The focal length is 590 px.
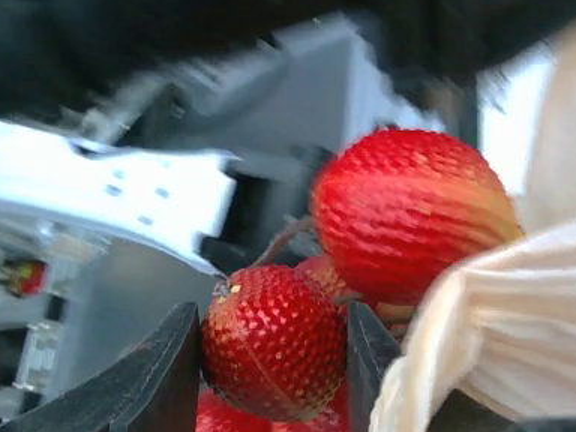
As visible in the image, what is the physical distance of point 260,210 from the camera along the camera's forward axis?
0.31 metres

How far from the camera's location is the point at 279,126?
0.57 meters

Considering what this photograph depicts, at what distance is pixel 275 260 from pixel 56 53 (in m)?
0.18

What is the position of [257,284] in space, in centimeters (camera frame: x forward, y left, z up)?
(13.8, 0.7, -1.6)

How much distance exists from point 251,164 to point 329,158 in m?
0.05

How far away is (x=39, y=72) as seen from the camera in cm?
14.2

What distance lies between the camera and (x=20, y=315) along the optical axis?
768mm

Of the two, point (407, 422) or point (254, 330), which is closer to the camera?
point (407, 422)

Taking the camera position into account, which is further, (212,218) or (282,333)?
(212,218)

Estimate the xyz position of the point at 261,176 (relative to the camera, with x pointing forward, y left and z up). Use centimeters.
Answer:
(31.8, 1.4, 2.1)

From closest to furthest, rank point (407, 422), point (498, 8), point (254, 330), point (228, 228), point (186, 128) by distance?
point (407, 422) → point (254, 330) → point (498, 8) → point (228, 228) → point (186, 128)

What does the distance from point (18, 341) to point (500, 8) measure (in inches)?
30.65

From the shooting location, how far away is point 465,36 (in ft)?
0.50

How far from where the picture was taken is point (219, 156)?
1.073 ft

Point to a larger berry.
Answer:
(411, 215)

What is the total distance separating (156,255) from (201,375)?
508 millimetres

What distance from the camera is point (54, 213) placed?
0.34 m

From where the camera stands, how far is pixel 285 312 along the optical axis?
13.2 cm
